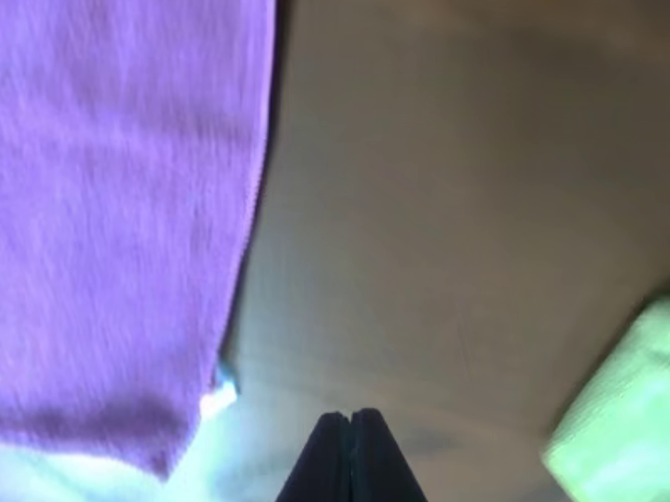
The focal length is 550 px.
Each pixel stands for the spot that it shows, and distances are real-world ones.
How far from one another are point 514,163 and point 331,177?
0.261 ft

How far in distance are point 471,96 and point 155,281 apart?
157mm

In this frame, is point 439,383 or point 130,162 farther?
point 439,383

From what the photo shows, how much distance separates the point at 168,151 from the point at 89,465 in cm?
15.1

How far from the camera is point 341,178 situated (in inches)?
9.20

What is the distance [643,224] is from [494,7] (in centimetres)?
11.6

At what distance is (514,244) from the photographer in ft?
0.790

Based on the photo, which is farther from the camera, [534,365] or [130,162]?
[534,365]

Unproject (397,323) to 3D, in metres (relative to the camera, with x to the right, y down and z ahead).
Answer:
(0.028, 0.033, 0.246)

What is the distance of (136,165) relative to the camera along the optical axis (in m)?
0.229

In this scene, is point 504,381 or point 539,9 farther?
point 504,381

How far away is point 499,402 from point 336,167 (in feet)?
0.435

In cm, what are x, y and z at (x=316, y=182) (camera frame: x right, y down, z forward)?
(-0.8, -2.9, 23.4)

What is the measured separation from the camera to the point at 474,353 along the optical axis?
0.817 feet

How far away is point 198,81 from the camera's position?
0.735 ft

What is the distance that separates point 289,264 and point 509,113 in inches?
4.51

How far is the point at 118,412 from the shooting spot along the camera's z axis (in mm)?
243

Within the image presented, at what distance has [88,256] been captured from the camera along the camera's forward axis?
0.235 meters

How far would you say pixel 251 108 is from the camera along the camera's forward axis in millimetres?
226

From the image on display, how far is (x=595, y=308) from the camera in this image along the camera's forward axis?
9.72 inches

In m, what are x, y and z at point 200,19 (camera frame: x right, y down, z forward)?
(-0.054, -0.094, 0.220)
